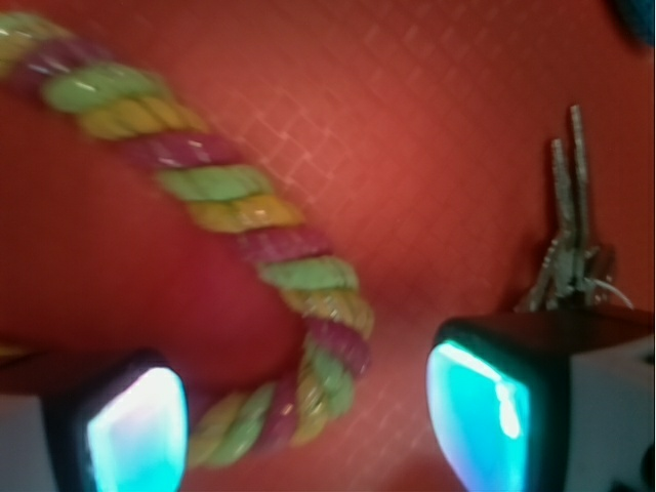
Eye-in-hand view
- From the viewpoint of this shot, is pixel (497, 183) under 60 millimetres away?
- no
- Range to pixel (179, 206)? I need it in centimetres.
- 8.3 centimetres
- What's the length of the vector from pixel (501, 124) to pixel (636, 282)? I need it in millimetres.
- 91 millimetres
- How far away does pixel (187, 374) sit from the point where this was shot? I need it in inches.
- 3.5 inches
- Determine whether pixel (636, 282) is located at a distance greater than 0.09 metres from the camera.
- yes
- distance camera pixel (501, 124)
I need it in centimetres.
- 9.8 centimetres
